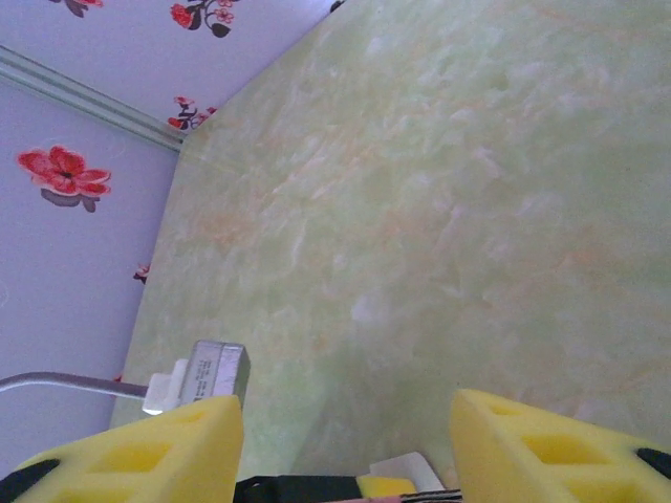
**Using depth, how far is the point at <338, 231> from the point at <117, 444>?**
Around 24.2 centimetres

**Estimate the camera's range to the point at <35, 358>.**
Around 55.1 centimetres

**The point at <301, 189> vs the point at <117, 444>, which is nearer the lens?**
The point at <117, 444>

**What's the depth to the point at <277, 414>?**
Around 29.6 centimetres

